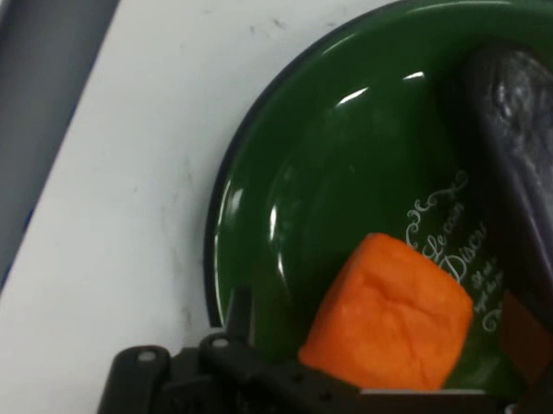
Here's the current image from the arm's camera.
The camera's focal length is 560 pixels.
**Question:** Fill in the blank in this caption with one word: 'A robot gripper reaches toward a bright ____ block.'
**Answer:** Orange

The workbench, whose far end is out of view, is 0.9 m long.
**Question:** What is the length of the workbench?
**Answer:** 0.9 m

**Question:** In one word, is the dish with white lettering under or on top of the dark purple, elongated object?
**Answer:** Under

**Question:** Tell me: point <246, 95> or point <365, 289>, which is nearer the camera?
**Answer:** point <365, 289>

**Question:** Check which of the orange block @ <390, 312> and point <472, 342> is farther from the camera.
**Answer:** point <472, 342>

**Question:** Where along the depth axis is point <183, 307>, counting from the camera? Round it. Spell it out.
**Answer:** twenty-five centimetres

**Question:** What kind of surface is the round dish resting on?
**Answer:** It is resting on a white, slightly scuffed flat surface.

